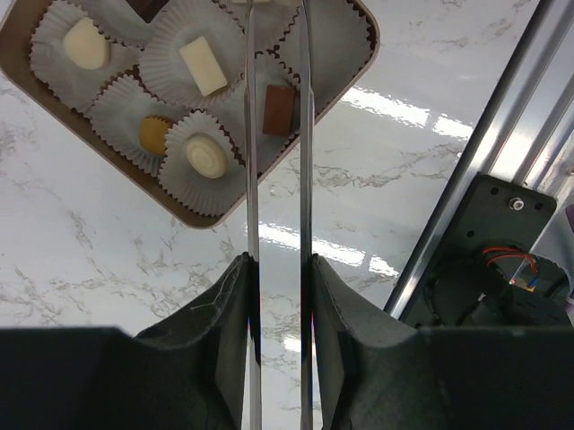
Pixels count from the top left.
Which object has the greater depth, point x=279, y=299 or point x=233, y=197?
point x=279, y=299
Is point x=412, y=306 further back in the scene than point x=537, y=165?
yep
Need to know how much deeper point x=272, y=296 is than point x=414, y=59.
approx. 7.8 cm
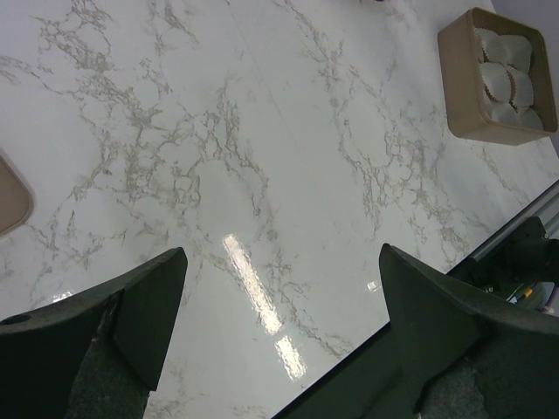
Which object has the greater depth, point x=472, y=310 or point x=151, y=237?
point x=151, y=237
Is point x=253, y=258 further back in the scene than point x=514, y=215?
nope
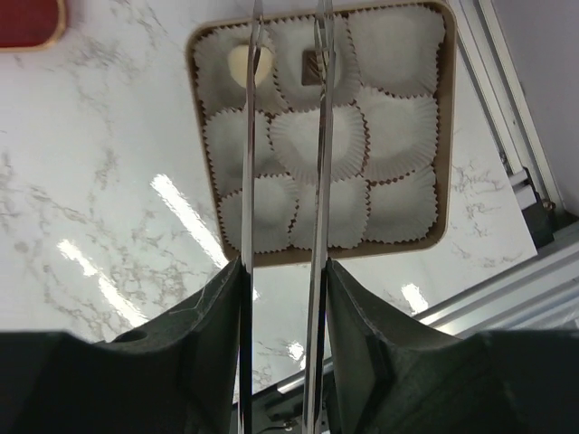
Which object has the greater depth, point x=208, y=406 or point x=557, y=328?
point x=557, y=328
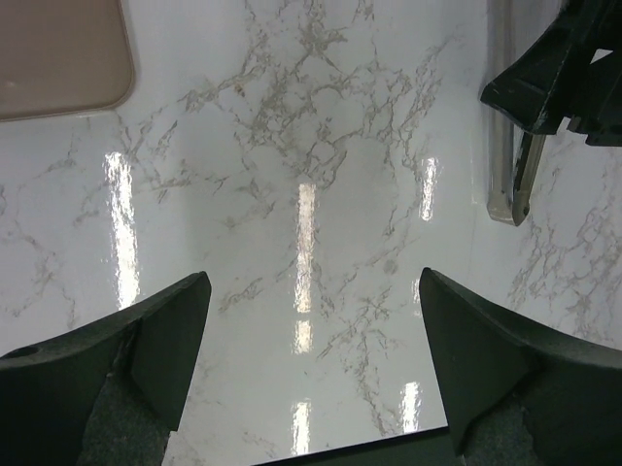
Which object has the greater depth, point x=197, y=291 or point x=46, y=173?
point x=46, y=173
